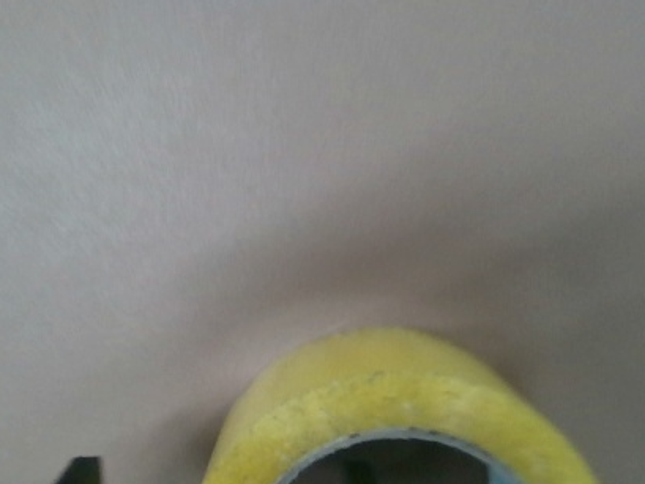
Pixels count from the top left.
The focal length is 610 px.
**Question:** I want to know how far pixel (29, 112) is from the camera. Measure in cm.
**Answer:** Estimated at 19.8 centimetres.

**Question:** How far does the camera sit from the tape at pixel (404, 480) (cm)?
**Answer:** It's 20.4 centimetres away.

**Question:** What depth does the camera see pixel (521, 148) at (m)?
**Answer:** Approximately 0.200 metres.

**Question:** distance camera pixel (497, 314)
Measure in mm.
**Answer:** It's about 204 millimetres away.

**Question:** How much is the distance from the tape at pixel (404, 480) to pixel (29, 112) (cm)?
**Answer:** I get 17.6 centimetres.

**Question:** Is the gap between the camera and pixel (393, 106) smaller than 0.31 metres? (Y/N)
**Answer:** Y

